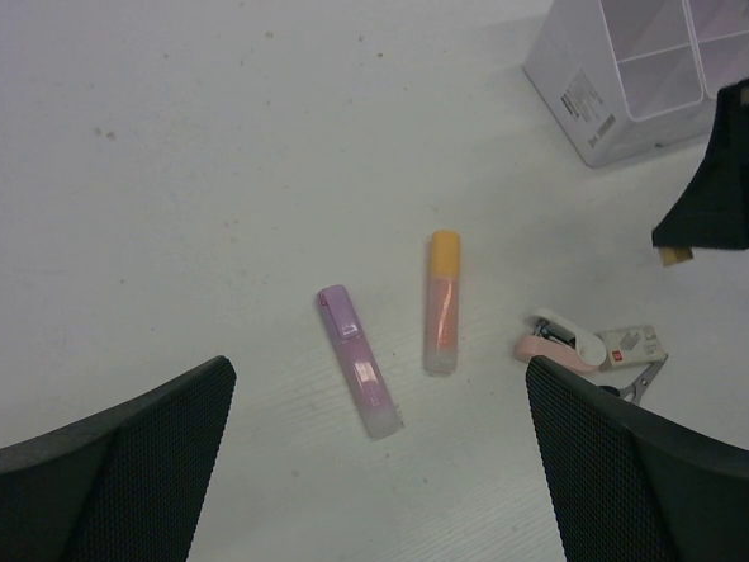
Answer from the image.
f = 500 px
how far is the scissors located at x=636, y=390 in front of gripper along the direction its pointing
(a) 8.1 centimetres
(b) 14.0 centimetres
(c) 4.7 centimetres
b

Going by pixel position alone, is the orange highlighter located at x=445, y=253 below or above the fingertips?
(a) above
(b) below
a

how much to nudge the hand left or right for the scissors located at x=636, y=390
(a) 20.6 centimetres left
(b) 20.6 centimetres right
b

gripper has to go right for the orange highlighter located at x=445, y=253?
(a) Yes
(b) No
a

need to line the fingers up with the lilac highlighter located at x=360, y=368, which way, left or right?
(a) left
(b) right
a

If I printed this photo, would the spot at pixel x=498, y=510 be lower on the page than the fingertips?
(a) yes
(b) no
a

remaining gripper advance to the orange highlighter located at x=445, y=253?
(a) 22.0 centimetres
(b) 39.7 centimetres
a

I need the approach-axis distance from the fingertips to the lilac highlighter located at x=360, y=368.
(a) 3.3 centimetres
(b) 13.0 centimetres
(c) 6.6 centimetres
b

